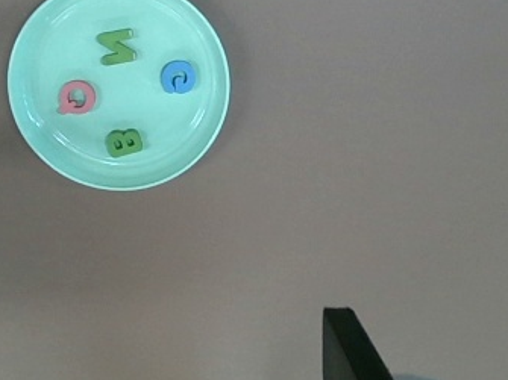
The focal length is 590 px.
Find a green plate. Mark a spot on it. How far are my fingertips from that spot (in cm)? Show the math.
Where the fingertips would meet: pixel (149, 320), depth ≈ 16.4 cm
Green plate: pixel (119, 67), depth ≈ 54.1 cm
Forward = object depth - fingertip depth = 54.1 - 16.4 = 37.7 cm
Right of the fingertips ≈ -5.3 cm
Down from the fingertips ≈ -9.6 cm
Straight-line distance = √(forward² + right² + down²) = √(37.7² + (-5.3)² + (-9.6)²) = 39.3 cm
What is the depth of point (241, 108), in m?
0.56
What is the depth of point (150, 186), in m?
0.58
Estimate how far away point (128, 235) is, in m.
0.59
